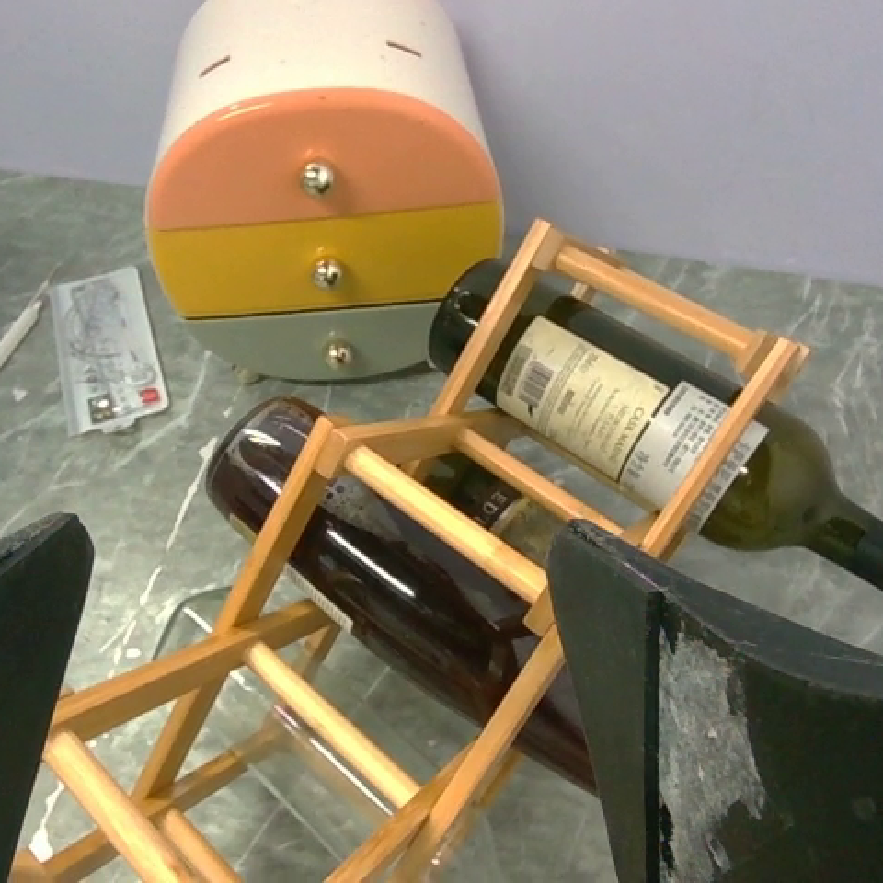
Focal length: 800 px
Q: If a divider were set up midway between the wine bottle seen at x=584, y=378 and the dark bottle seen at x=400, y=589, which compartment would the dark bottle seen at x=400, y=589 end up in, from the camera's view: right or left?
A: left
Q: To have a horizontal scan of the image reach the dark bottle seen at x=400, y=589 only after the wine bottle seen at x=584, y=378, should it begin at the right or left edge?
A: right
